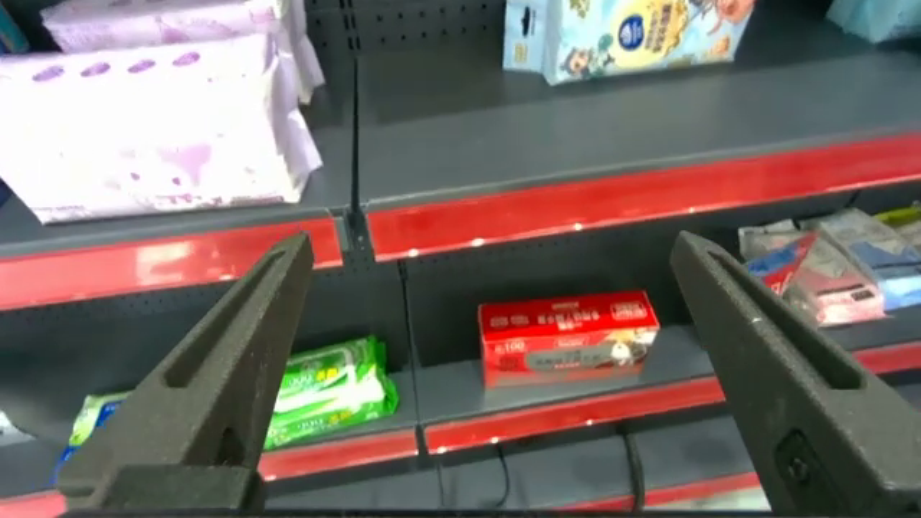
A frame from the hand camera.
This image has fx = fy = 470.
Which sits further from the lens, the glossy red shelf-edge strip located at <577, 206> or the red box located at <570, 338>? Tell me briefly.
The red box is more distant.
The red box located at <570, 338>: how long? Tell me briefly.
24.0cm.
